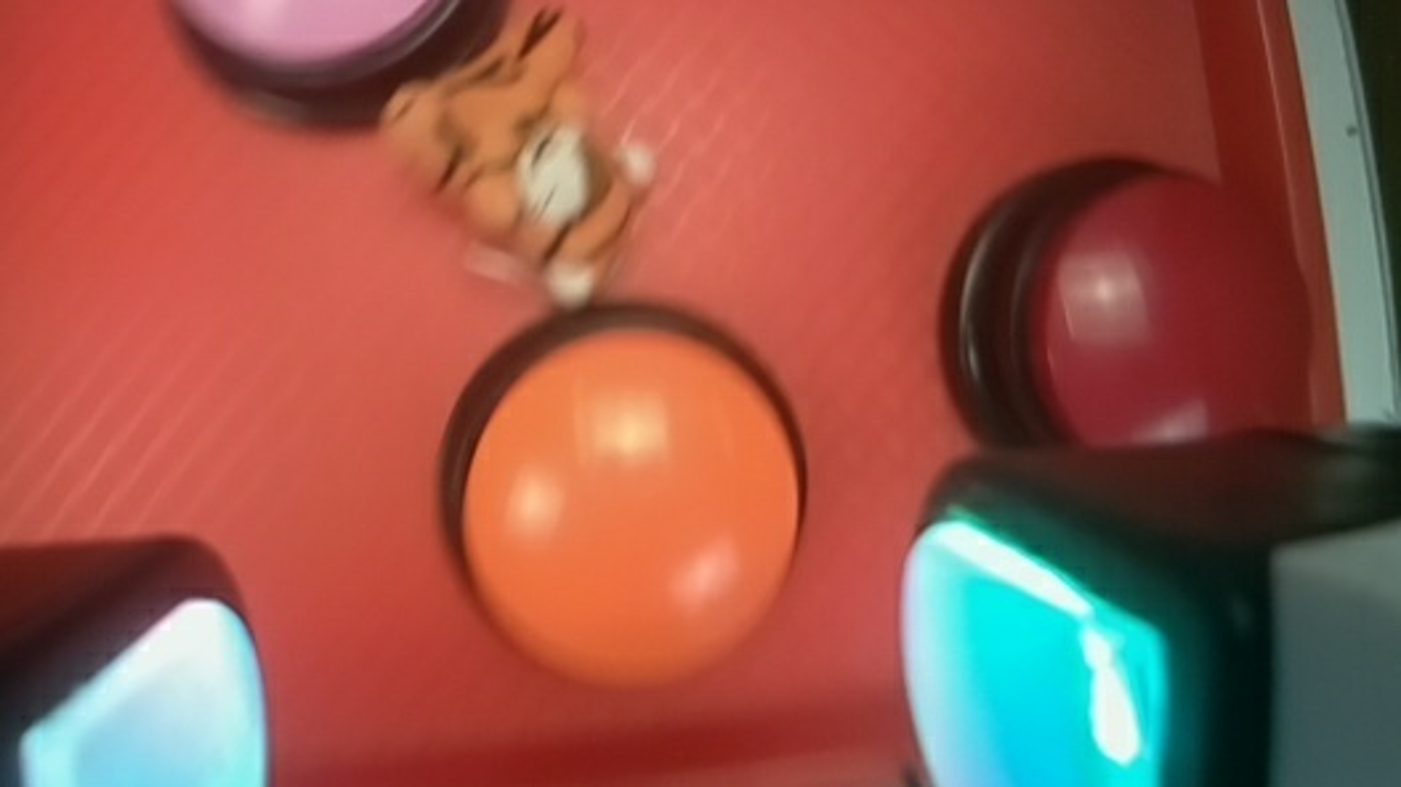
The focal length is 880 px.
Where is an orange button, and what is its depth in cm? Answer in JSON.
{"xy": [628, 509], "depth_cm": 17.8}
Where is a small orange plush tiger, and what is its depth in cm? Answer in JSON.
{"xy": [493, 134], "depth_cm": 19.2}
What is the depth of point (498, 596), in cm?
18.0
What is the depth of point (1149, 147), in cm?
23.1
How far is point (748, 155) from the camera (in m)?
0.223
